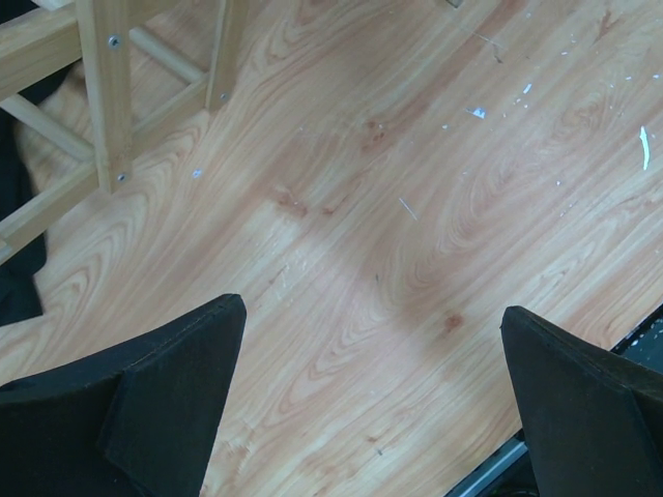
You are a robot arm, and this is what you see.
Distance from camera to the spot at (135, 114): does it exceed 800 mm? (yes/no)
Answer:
No.
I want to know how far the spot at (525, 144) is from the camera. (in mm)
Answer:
Around 345 mm.
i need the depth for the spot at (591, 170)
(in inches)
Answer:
Around 13.5 in.
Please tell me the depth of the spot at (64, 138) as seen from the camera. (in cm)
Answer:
Around 29.1 cm.
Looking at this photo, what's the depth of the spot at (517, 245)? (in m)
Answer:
Around 0.359 m.
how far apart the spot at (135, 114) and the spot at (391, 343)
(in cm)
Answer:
Around 28.4 cm.
